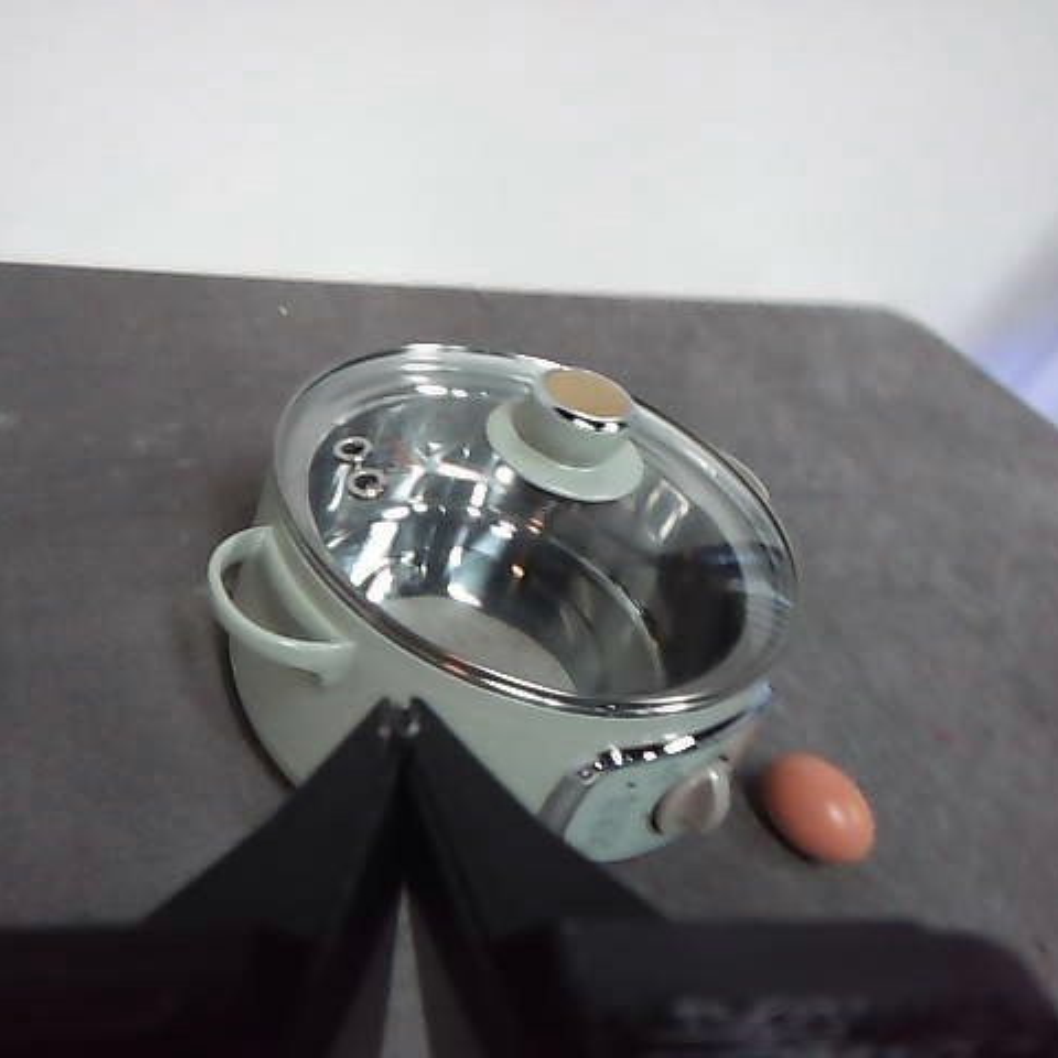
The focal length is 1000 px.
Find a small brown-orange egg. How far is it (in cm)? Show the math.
Position in the image: (821, 814)
Opposite edges: (787, 840), (850, 778)
Size in pixels = √((850 − 787)² + (840 − 778)²) = 88 px
Real size ≈ 4.4 cm
Distance = focal length × real size / size in pixels = 1000 × 4.4 / 88 = 50.0 cm
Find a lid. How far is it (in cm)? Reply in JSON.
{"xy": [527, 527], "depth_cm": 54.1}
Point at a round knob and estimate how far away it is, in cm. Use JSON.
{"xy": [695, 805], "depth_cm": 39.3}
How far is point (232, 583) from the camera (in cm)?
43.0
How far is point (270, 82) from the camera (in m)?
0.728
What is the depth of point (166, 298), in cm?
76.2
